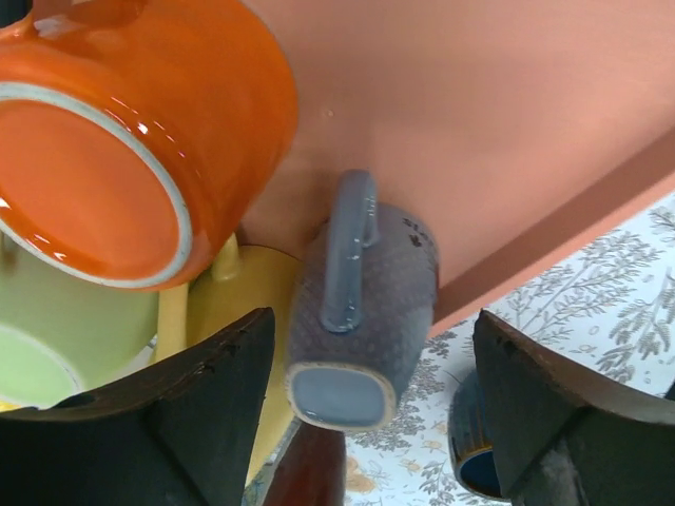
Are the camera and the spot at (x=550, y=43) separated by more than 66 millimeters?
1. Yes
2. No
1. Yes

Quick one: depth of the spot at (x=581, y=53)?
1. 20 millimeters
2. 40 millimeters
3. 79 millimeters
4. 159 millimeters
4. 159 millimeters

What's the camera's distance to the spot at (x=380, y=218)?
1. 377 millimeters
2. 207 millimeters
2. 207 millimeters

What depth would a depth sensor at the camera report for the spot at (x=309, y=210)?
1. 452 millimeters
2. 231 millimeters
2. 231 millimeters

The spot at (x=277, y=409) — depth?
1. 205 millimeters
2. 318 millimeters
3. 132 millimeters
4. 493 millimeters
1. 205 millimeters

